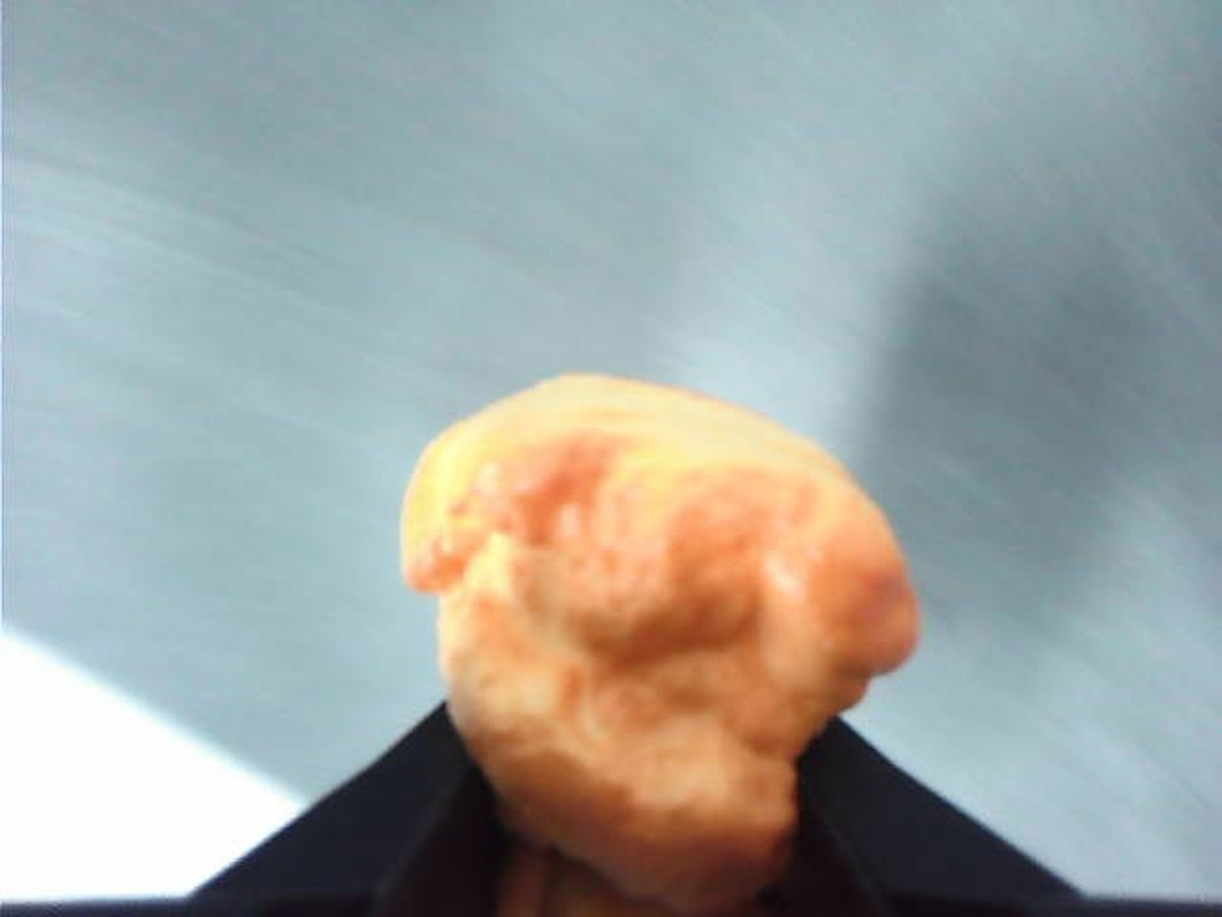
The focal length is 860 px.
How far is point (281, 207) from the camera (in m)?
0.259
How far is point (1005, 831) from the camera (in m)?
0.207
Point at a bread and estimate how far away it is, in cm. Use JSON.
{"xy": [650, 633], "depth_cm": 7.4}
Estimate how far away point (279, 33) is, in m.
0.254
